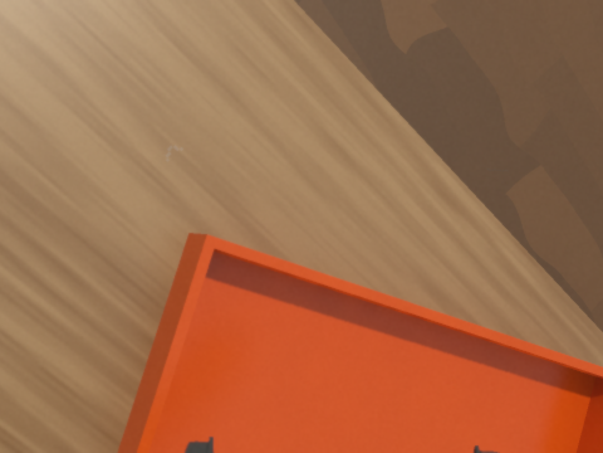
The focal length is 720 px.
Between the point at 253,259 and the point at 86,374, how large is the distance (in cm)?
5.0

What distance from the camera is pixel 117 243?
17.8cm

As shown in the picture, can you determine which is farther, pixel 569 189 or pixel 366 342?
pixel 569 189

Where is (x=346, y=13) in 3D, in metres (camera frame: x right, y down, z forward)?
(0.012, -0.059, 0.201)

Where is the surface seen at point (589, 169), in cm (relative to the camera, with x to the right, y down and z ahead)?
(9.2, -1.8, 23.5)

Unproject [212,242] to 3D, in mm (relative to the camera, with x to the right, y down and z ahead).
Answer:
(-21, 4, 168)

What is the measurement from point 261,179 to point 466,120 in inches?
2.65

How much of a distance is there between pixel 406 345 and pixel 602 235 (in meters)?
0.080

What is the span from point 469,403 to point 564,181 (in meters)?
0.076

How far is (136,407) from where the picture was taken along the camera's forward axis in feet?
0.578

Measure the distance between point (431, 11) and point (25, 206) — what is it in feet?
0.411

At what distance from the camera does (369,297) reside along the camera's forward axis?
184 millimetres

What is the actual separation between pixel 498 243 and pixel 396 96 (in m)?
0.055

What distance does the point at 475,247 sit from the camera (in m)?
0.218

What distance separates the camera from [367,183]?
0.204 meters

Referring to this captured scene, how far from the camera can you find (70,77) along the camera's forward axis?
174mm

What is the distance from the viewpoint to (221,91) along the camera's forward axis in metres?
0.188

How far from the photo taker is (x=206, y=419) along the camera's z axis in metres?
0.184

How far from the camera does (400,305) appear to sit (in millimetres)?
188
